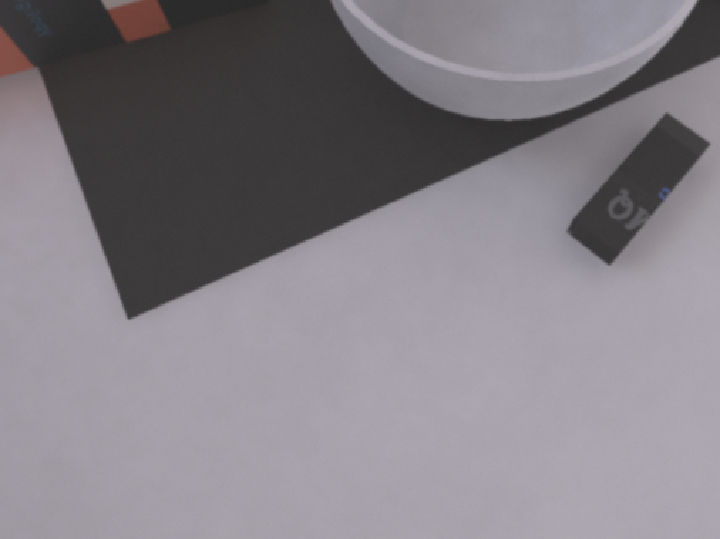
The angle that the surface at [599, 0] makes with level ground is 54°.
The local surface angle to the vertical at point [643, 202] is 90°.
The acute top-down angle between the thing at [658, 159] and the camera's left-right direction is 47°.
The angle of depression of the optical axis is 72°.
